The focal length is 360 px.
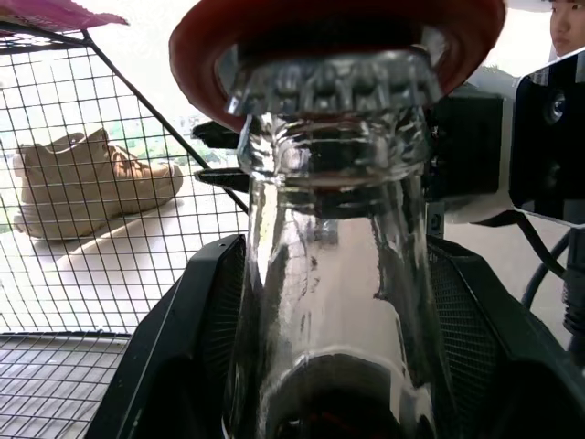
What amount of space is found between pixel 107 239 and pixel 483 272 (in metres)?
0.488

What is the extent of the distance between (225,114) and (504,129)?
0.340ft

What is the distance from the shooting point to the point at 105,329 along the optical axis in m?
0.278

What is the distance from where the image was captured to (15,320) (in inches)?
11.70

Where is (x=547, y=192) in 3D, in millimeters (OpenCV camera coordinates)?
(78, -9, 113)

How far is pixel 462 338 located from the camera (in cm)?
6.6

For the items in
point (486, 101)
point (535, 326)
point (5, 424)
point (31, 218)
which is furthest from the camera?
point (31, 218)

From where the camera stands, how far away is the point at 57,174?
0.439 metres

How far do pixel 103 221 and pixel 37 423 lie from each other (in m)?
0.351

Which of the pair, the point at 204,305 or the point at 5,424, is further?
the point at 5,424

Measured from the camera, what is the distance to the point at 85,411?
0.672 feet

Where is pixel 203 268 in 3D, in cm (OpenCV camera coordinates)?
(-1.9, 1.0, 7.3)

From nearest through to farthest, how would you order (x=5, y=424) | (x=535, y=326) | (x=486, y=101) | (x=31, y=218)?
(x=535, y=326) → (x=486, y=101) → (x=5, y=424) → (x=31, y=218)

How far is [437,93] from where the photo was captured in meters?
0.063

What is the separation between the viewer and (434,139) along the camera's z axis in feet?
0.436

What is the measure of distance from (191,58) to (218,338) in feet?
0.163

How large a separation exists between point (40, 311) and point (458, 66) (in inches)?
14.33

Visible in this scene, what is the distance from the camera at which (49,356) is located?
25.2cm

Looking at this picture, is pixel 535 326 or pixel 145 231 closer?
pixel 535 326

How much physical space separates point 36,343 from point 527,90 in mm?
338

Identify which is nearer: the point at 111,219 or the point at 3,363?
the point at 3,363

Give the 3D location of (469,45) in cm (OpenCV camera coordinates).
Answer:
(3.0, -3.1, 6.3)

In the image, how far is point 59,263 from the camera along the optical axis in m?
0.401
